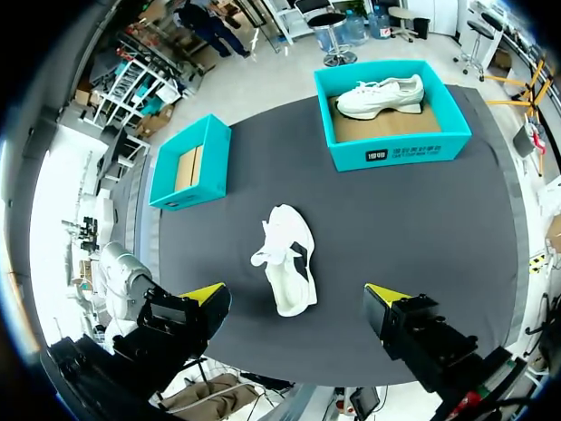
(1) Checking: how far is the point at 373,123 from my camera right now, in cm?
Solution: The camera is 48.8 centimetres from the point at 373,123.
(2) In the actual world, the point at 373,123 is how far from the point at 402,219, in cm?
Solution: Best guess: 29.9 centimetres.
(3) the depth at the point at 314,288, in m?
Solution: The camera is 0.470 metres from the point at 314,288.
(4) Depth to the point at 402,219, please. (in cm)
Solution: It's 41.5 centimetres away.
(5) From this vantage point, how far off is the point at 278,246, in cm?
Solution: Looks like 43.6 centimetres.
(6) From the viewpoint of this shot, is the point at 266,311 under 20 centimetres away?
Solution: No
